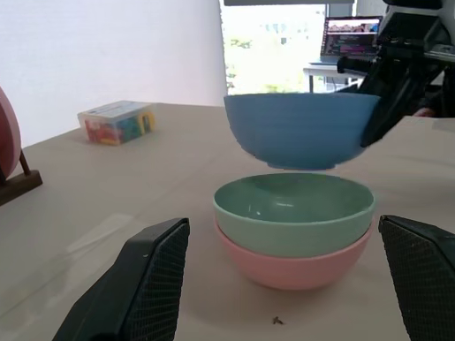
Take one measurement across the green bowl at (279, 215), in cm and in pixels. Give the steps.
True span ~ 11.1 cm
Endpoints: (216, 215), (372, 215)
Apparent span = 372 - 216 = 156 px
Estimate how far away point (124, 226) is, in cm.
40.2
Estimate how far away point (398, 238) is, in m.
0.092
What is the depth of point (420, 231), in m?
0.082
